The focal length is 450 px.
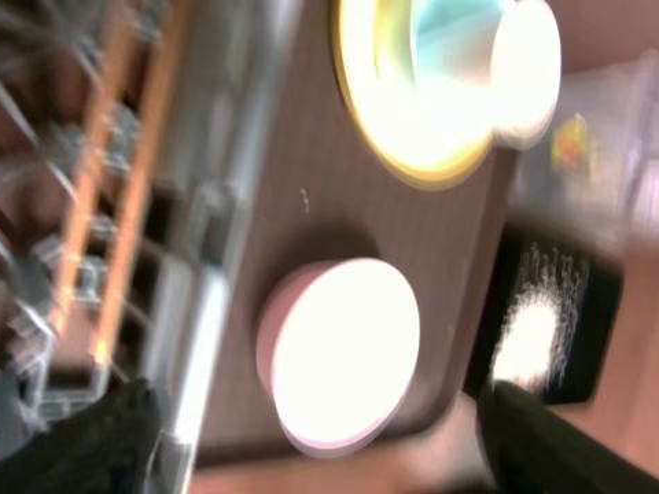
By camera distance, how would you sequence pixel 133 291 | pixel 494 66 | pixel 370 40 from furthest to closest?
pixel 370 40 → pixel 494 66 → pixel 133 291

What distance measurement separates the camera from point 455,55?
0.277 metres

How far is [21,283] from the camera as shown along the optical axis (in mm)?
201

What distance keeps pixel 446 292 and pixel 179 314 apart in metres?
0.283

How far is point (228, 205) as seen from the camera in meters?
0.166

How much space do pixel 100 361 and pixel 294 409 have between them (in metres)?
0.118

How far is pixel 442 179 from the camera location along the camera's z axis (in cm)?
38.2

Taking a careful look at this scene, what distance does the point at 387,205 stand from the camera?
347mm

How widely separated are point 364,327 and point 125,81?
0.694 feet

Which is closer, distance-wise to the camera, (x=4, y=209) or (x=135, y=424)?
(x=135, y=424)

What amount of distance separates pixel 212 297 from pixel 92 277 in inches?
3.65

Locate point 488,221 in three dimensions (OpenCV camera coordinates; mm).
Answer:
(151, -24, 430)

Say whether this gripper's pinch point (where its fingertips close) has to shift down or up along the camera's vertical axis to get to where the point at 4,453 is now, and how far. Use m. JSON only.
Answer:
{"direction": "down", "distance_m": 0.065}

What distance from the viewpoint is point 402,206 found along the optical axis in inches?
14.05

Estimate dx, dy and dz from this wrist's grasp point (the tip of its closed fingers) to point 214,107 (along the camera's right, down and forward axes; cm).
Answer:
(-4.4, -9.2, 9.0)

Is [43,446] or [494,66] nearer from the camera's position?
[43,446]

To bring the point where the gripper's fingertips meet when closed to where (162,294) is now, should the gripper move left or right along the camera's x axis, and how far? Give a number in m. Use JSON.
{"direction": "left", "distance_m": 0.067}

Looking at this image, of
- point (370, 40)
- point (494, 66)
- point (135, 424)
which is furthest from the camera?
point (370, 40)

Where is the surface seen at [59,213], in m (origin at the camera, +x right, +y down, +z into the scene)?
(-0.130, -0.016, 0.209)

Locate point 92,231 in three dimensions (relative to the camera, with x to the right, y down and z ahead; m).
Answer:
(-0.114, -0.008, 0.211)

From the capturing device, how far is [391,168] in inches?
13.47

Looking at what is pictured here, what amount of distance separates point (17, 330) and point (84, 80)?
0.400 ft

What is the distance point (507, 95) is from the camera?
269mm

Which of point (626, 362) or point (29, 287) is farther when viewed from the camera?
point (626, 362)

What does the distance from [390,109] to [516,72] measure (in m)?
0.085

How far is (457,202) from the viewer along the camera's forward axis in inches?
15.77

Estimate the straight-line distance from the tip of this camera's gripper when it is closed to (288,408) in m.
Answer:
0.193
